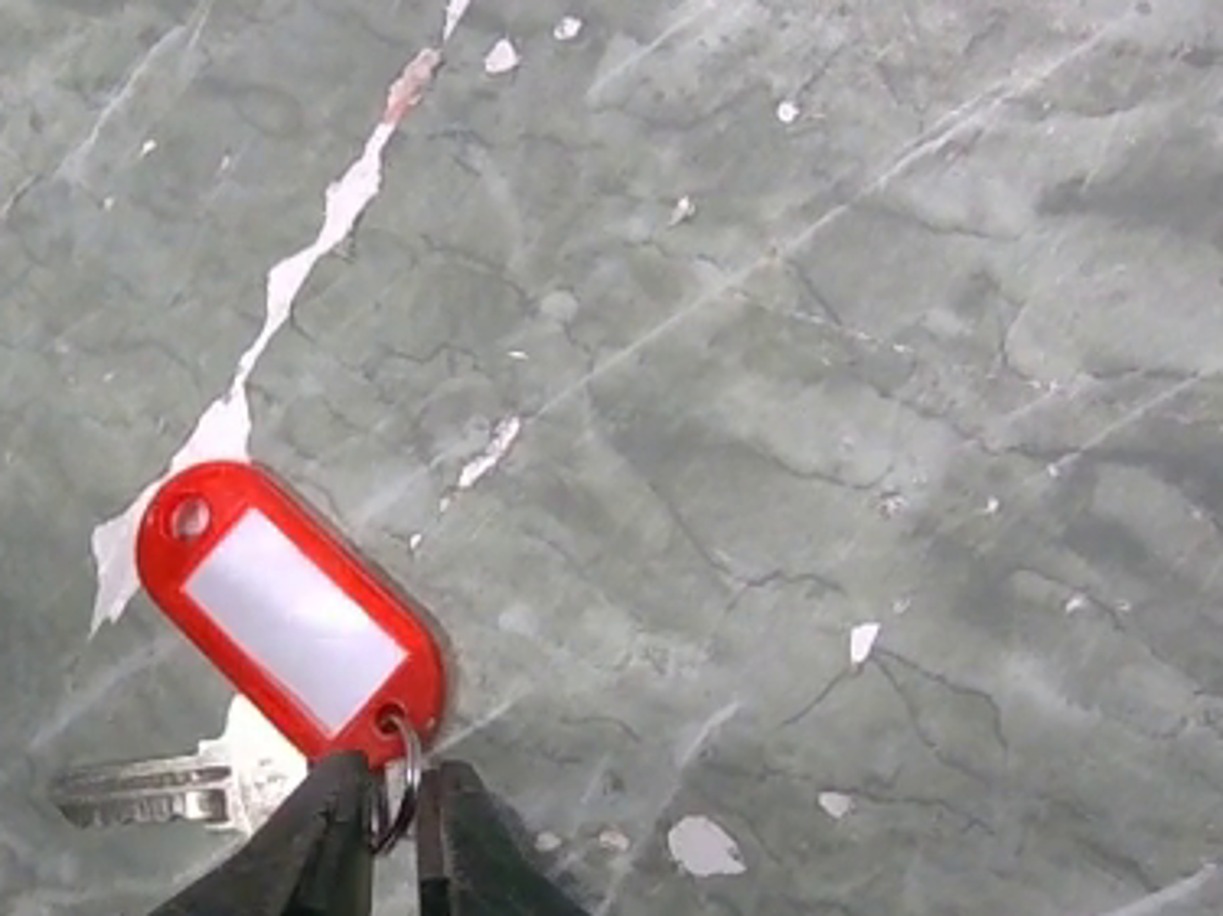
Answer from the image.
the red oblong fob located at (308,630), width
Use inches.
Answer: approx. 0.9 inches
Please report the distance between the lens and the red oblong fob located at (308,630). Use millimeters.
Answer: approx. 159 millimeters
